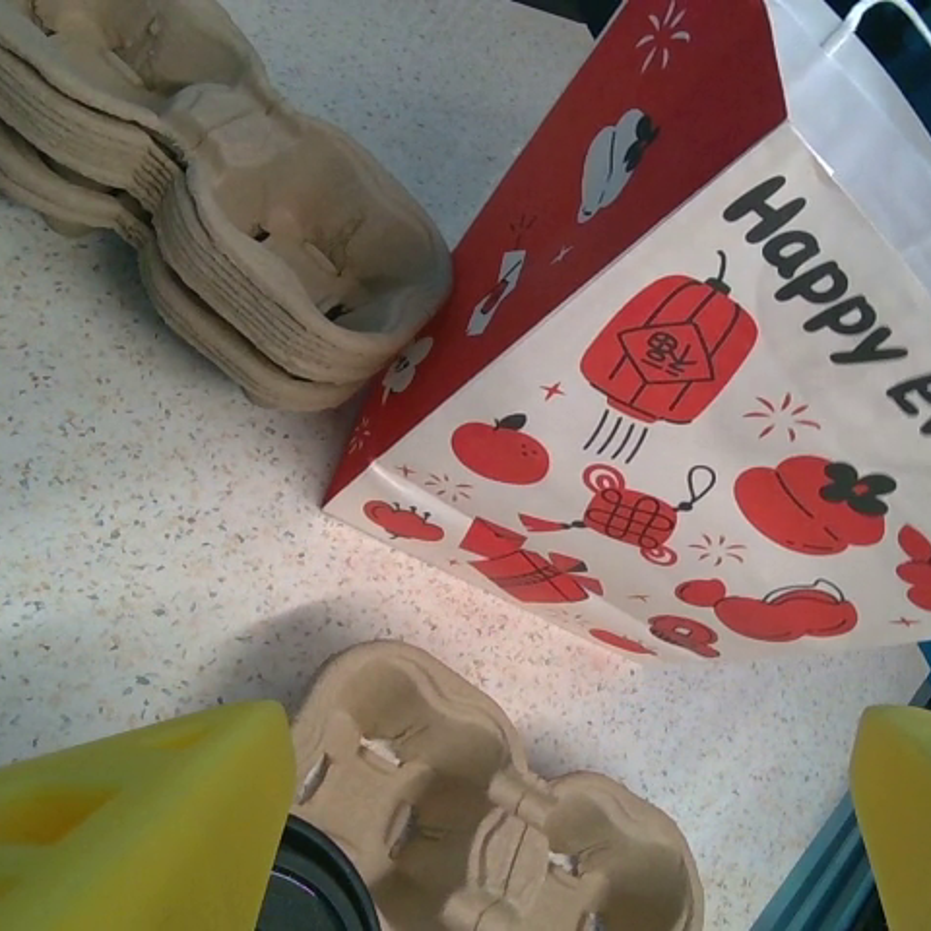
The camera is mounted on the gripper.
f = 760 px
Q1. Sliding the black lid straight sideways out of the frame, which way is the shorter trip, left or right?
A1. left

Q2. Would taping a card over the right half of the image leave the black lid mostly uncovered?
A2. yes

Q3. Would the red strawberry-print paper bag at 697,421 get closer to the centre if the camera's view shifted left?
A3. no

